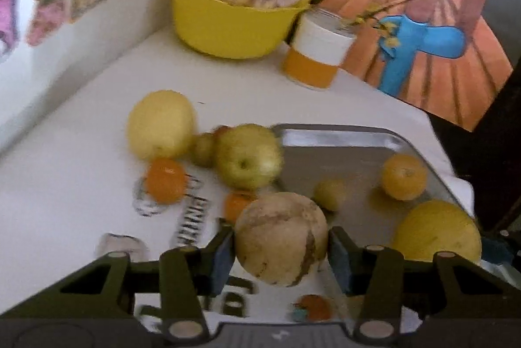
Q: If the metal tray at x=344, y=150 were dragged vertically to the bottom of the photo, would the bottom-right quarter contain it?
A: yes
Q: In a mirror-image copy of this photo, is the small yellowish fruit at x=329, y=194 to the right or left of the smaller greenish fruit at x=203, y=150?
A: left
